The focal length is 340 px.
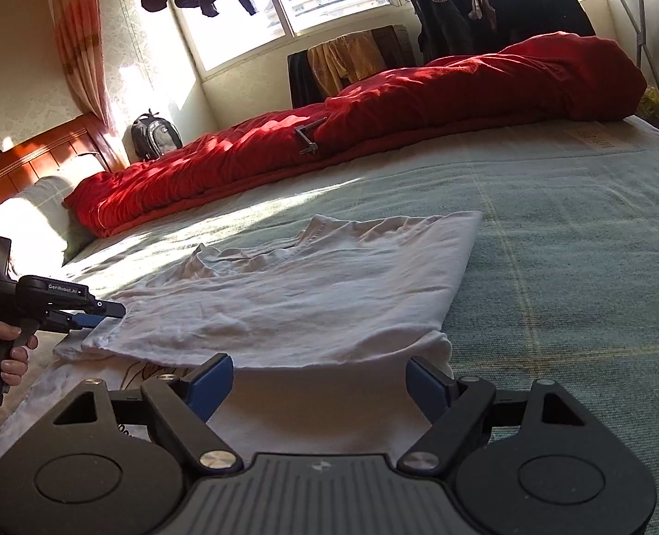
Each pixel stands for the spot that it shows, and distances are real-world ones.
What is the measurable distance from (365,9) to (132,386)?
2.448 meters

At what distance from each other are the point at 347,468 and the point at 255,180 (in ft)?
2.441

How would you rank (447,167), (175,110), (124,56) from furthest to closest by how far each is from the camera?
(175,110)
(124,56)
(447,167)

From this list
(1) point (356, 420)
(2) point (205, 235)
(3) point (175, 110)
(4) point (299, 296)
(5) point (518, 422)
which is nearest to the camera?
(5) point (518, 422)

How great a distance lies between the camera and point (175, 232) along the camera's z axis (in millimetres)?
664

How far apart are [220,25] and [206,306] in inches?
103.85

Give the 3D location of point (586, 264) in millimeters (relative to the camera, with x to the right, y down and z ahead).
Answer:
(189, -4, 202)

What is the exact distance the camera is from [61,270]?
3.072ft

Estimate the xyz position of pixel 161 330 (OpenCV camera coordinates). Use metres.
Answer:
(-0.154, 0.056, 0.285)

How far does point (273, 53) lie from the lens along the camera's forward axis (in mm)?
2084

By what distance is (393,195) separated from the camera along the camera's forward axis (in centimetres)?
42.0

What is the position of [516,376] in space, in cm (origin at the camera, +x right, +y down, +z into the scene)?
(9.7, 5.5, 15.3)

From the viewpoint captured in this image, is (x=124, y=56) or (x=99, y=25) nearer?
(x=99, y=25)

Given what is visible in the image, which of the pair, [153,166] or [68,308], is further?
[153,166]

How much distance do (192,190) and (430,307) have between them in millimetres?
797

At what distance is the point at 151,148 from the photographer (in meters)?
1.636

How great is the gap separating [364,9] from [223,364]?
2.447m

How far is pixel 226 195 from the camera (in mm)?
766

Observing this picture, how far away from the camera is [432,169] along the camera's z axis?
1.487 feet

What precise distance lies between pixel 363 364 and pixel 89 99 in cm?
189.0

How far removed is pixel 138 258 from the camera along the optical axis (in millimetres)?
607

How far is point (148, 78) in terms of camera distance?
1788mm

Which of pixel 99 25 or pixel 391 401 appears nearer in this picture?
pixel 391 401
